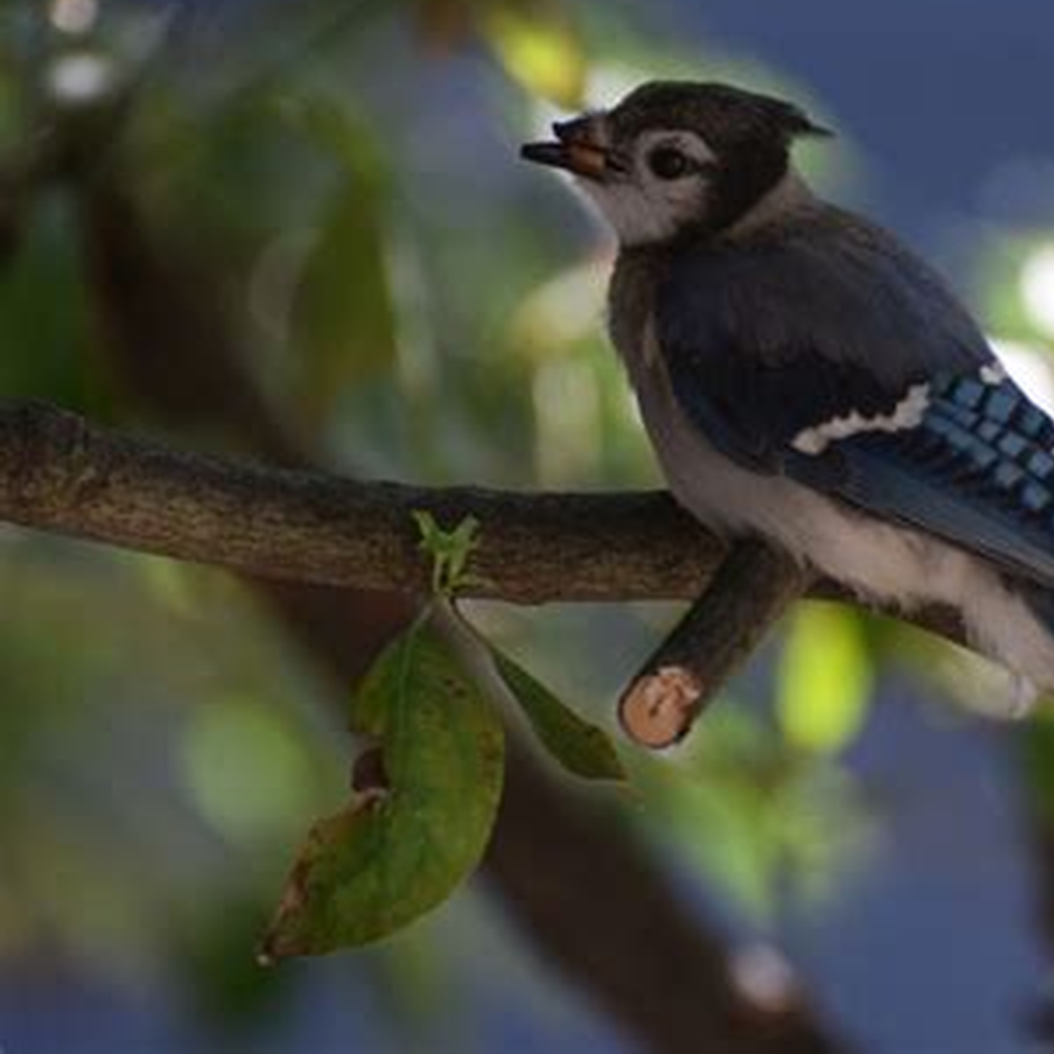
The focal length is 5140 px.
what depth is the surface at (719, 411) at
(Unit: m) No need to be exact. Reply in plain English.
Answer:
The distance between the lens and the surface at (719, 411) is 1.16 m.
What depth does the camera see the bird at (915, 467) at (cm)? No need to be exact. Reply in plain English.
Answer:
The range from the camera to the bird at (915, 467) is 114 cm.
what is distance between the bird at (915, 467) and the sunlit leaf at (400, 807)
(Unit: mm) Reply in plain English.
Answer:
The Euclidean distance from the bird at (915, 467) to the sunlit leaf at (400, 807) measures 220 mm.
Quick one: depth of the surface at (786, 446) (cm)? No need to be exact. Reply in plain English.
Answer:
The surface at (786, 446) has a depth from the camera of 115 cm.
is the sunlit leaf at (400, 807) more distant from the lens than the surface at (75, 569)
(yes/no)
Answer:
no
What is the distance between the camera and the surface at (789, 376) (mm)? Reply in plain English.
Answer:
Along the camera's viewing axis, the surface at (789, 376) is 1169 mm out.
